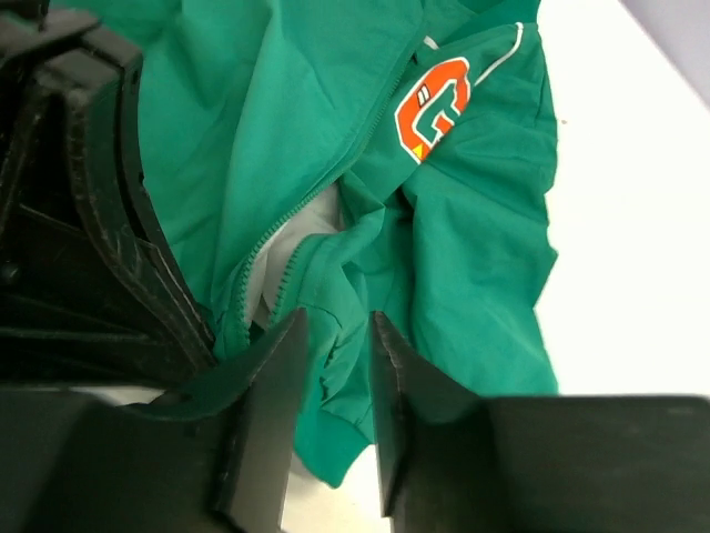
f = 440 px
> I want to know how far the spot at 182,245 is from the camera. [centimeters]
Estimated at 26.4 centimeters.
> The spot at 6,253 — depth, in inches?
Looks like 4.4 inches.
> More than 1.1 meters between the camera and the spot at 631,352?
nope
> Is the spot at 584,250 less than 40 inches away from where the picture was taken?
yep
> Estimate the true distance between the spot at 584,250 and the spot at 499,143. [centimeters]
16.8 centimeters or so.
